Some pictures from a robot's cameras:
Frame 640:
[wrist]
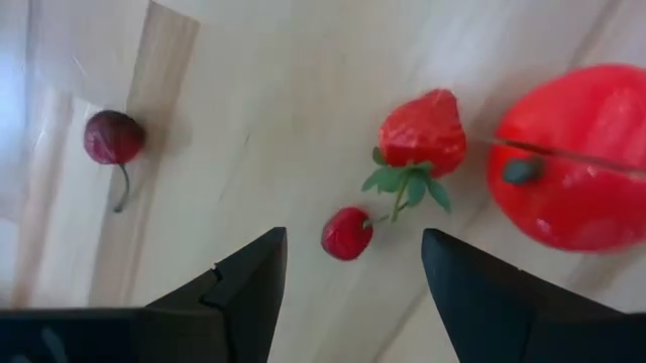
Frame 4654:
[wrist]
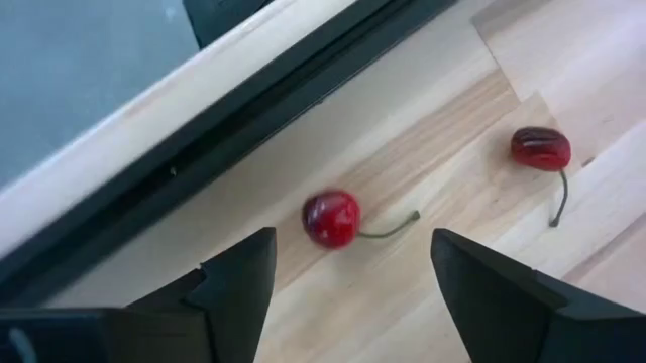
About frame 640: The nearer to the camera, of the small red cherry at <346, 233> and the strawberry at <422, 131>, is the strawberry.
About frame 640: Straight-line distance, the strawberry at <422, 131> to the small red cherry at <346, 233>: 0.055 m.
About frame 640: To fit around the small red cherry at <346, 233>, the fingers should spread 0.021 m.
